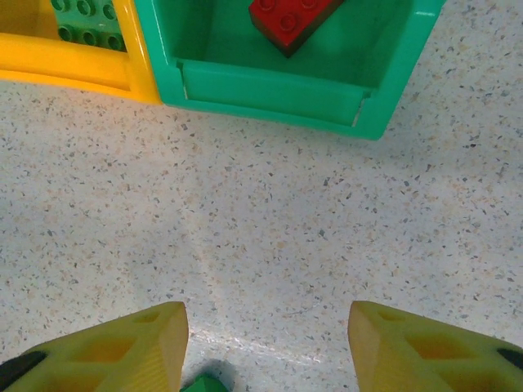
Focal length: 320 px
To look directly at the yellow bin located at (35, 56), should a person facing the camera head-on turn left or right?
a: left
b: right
b
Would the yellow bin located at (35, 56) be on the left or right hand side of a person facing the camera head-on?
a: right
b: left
a
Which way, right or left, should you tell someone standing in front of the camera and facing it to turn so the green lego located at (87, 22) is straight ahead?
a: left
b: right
b
